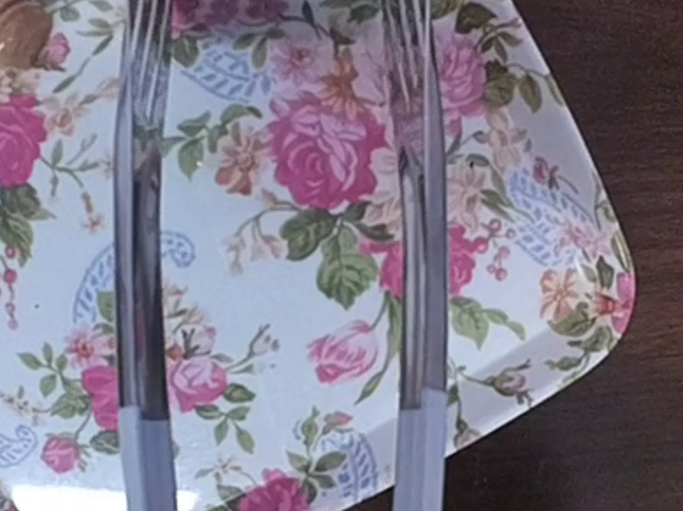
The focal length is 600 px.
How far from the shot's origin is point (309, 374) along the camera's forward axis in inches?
6.29

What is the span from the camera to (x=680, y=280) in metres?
0.169

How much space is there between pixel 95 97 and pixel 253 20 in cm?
4.5

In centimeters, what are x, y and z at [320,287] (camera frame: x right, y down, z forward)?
(-0.6, 0.8, 15.5)

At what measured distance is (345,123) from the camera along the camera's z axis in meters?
0.148

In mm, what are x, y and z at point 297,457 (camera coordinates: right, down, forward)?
(-12, 58, 164)

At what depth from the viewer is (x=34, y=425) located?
0.156 meters

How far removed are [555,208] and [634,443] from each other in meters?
0.088

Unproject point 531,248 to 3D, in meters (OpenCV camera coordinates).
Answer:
(0.052, -0.002, 0.159)

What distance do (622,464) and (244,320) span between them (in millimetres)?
135

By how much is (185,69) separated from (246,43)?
0.66 inches

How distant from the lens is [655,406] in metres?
0.177

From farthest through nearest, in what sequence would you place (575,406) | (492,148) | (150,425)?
1. (575,406)
2. (492,148)
3. (150,425)

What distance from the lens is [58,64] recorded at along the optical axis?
13.7cm

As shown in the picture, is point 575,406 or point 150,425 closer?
point 150,425

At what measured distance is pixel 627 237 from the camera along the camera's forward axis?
0.165 m

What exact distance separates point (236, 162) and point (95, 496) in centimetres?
11.0

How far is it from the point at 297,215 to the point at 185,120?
1.47 inches

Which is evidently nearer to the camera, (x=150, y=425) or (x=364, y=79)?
(x=150, y=425)

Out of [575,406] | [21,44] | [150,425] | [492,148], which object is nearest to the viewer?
[150,425]

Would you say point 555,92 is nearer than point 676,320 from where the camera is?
Yes

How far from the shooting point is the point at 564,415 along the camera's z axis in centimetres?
17.3

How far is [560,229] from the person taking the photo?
0.520ft
